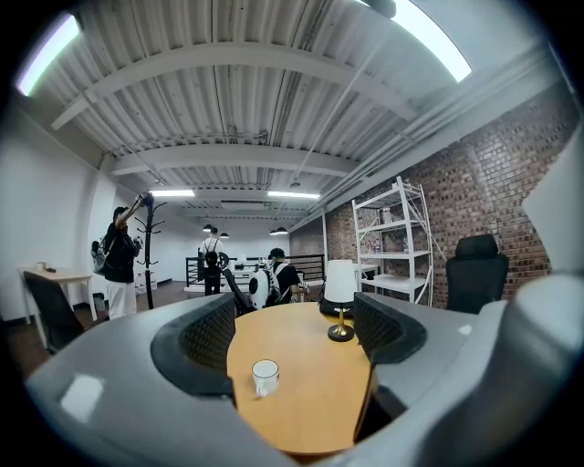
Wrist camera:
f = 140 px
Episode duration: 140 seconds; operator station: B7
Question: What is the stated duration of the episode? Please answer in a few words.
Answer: 140 seconds

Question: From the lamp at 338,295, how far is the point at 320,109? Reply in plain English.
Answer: The straight-line distance between the lamp at 338,295 and the point at 320,109 is 6.7 ft.

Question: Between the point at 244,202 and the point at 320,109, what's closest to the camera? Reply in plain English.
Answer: Looking at the point at 244,202 and the point at 320,109, what sits nearer the lens is the point at 320,109.

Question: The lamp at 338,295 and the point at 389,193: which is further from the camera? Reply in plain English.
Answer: Out of the lamp at 338,295 and the point at 389,193, the one further from the camera is the point at 389,193.

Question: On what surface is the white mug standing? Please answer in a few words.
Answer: A light wooden table

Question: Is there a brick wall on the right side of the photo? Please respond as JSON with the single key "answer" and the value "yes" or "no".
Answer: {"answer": "yes"}

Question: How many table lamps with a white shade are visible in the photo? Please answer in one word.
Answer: One

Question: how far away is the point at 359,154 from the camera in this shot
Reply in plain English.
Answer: Along the camera's viewing axis, the point at 359,154 is 7.6 ft out.

